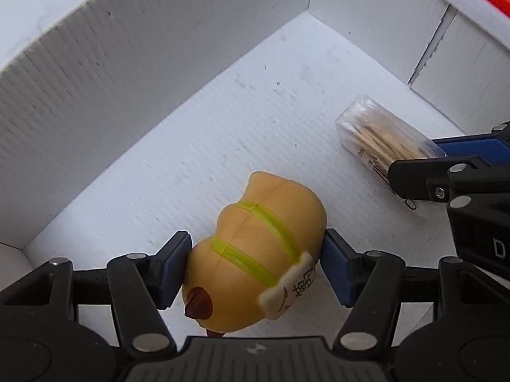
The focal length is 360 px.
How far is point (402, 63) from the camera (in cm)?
22.0
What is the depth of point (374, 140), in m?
0.166
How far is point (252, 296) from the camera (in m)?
0.119
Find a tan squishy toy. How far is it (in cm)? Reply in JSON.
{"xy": [244, 275], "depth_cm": 12.0}
